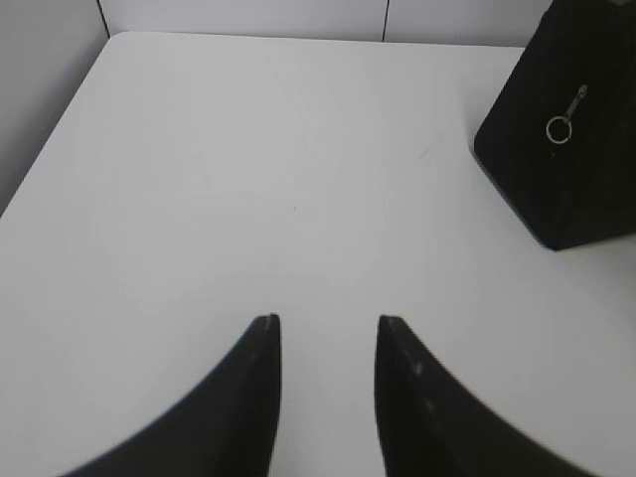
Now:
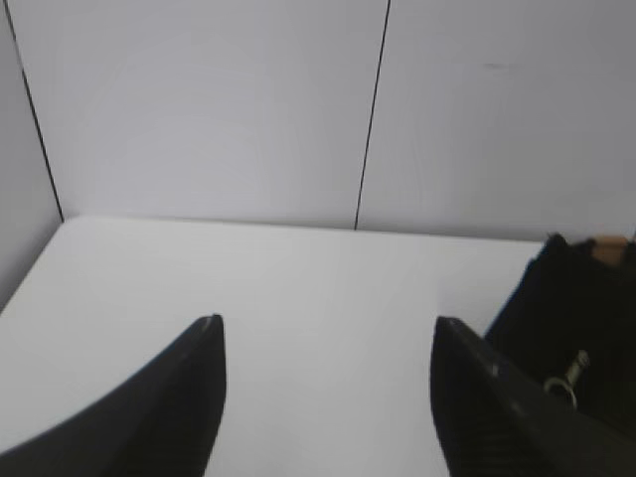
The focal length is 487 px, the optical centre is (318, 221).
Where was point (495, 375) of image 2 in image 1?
on the gripper
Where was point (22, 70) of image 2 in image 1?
out of view
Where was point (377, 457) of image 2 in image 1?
[384, 175]
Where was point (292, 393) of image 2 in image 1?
[314, 136]
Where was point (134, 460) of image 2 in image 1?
on the gripper
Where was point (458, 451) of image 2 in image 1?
on the gripper
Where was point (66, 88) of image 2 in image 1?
out of view
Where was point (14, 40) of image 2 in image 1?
out of view
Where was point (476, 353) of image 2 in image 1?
on the gripper
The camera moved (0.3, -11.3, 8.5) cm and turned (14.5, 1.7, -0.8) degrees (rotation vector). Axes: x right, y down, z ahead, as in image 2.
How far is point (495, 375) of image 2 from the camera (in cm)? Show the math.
Same point in image 1: it moves with the camera, so can't triangulate
Depth by eye ~ 8.9 cm
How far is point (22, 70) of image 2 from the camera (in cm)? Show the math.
Same point in image 1: out of view, so can't triangulate
Depth by eye ~ 53.2 cm
